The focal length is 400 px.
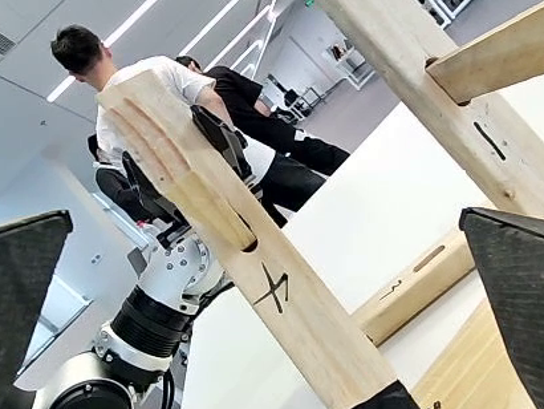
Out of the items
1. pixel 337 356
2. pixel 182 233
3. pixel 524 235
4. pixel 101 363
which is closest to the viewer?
pixel 524 235

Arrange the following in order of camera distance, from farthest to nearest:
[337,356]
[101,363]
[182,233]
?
[101,363] > [182,233] > [337,356]

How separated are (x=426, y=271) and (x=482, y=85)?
6.20 inches

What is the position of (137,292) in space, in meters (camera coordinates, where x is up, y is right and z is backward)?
(-0.074, -0.113, -0.333)

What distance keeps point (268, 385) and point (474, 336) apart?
254 mm

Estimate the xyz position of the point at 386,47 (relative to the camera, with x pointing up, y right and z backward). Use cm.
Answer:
(8.4, 6.1, -21.8)

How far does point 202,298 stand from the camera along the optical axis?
1.141ft

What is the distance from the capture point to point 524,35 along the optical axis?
0.550 feet

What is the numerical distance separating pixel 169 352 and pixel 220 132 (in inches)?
8.61

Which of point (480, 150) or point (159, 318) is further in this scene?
point (159, 318)

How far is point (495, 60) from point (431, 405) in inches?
6.75

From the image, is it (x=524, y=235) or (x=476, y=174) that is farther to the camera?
(x=476, y=174)

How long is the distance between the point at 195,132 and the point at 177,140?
1.2 centimetres

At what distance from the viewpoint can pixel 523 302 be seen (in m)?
0.076

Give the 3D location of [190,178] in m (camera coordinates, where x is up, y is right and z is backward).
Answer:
(0.013, -0.041, -0.203)

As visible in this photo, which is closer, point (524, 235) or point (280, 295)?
point (524, 235)

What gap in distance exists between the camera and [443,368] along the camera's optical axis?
0.226 meters

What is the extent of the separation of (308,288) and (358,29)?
0.460 feet

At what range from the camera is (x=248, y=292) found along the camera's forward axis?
0.200 meters

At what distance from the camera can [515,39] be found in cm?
17.2

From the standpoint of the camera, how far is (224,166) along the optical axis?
0.211 metres

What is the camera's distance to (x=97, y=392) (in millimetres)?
317

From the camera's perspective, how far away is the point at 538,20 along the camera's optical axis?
0.525 ft
